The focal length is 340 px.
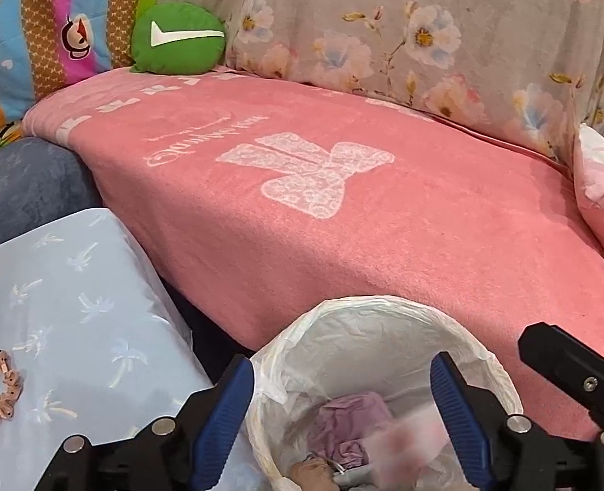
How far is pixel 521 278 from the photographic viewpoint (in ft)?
1.179

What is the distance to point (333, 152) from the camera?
1.848ft

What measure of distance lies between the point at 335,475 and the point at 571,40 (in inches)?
39.94

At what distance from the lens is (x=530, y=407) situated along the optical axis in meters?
0.304

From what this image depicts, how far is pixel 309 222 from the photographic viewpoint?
15.56 inches

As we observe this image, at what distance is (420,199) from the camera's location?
18.73 inches

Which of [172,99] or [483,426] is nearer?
[483,426]

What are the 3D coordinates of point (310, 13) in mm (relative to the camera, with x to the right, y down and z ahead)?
(1, -694, 838)

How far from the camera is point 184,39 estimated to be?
3.158 feet

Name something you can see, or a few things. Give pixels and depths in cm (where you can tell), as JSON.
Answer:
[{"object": "tan cloth", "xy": [316, 477], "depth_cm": 33.3}, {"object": "blue table", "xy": [79, 308], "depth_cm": 30.5}, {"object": "clear plastic packet", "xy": [403, 447]}, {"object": "green round cushion", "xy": [178, 38], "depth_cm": 95.3}, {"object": "white-lined trash bin", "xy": [494, 367], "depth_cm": 27.9}, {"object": "pink-covered bed", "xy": [363, 198], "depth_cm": 45.5}]

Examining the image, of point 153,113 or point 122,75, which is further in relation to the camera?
point 122,75

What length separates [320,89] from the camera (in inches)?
37.00

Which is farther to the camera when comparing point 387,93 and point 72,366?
point 387,93

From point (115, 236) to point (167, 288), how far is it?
7.67 inches

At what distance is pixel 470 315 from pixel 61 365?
42.0cm

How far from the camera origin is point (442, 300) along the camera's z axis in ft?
1.075

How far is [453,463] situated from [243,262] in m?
0.361

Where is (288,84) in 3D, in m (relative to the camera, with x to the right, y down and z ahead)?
(-0.053, -0.495, 0.956)
